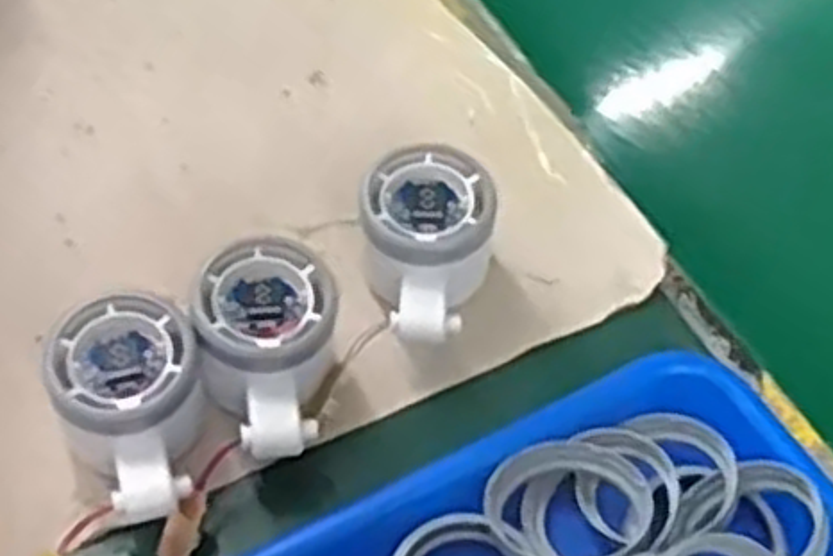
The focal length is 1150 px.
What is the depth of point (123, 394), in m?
0.415
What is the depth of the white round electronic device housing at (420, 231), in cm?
48.6
